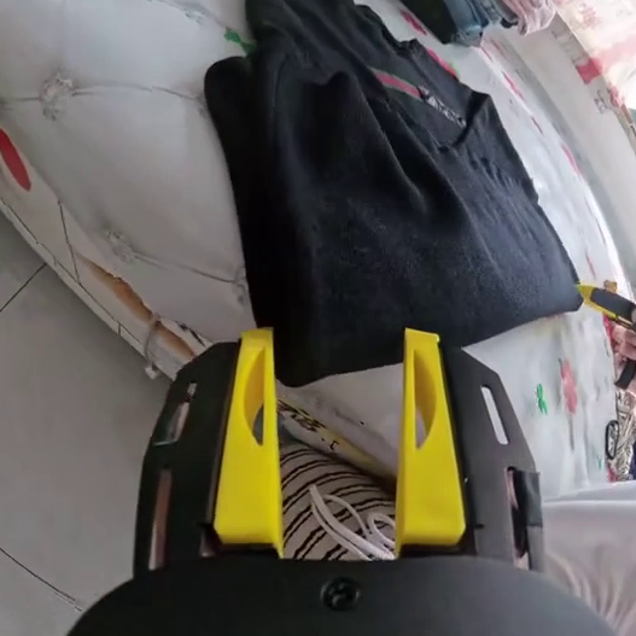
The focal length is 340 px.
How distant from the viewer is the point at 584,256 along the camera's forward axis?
704 mm

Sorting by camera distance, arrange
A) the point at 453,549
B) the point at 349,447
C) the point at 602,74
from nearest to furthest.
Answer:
the point at 453,549, the point at 349,447, the point at 602,74

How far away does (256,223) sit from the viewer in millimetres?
168

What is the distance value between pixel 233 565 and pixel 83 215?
25.5cm

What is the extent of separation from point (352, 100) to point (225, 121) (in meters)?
0.094

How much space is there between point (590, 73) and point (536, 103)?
0.484 meters

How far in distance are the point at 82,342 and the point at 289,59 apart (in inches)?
32.06

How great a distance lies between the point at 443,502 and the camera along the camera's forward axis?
0.206 ft

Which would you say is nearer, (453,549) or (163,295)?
(453,549)

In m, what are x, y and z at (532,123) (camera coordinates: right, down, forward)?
(0.690, -0.653, 0.874)

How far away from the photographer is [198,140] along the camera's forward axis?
6.83 inches

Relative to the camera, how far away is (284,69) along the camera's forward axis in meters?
0.193

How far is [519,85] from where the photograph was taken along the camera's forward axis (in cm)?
105.0

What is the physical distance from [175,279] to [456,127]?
391 mm

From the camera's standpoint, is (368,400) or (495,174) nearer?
(368,400)

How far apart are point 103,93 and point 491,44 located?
1635mm

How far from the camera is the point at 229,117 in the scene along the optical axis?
171 millimetres

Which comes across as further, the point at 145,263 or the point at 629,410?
the point at 629,410

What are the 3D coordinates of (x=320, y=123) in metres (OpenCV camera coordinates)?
(0.000, -0.125, 0.200)

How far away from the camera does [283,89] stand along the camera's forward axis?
0.186 m

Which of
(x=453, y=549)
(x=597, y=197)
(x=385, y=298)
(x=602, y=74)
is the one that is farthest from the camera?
(x=597, y=197)

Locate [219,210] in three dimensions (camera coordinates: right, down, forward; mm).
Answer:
(-55, -59, 178)

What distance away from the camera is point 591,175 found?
1422mm
